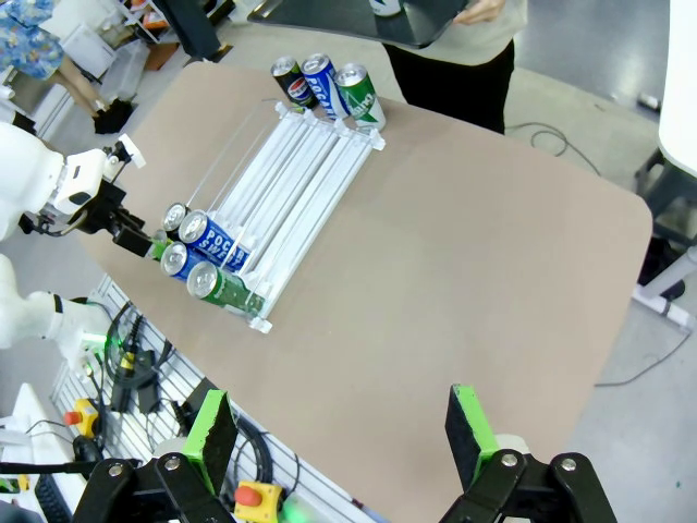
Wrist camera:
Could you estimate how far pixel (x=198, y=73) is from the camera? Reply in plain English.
Relative to the camera, pixel (x=198, y=73) sits at a depth of 36.8 inches.

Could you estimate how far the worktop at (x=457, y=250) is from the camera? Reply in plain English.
Relative to the camera, the worktop at (x=457, y=250) sits at a depth of 22.2 inches.

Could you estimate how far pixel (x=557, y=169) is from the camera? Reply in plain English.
Relative to the camera, pixel (x=557, y=169) sits at a depth of 21.6 inches.

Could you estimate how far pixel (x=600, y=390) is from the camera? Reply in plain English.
Relative to the camera, pixel (x=600, y=390) sits at a depth of 47.4 inches.

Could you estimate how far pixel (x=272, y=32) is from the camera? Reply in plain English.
Relative to the camera, pixel (x=272, y=32) sits at a depth of 91.1 inches.

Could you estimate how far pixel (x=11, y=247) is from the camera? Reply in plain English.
Relative to the camera, pixel (x=11, y=247) sits at a depth of 109.7 inches.

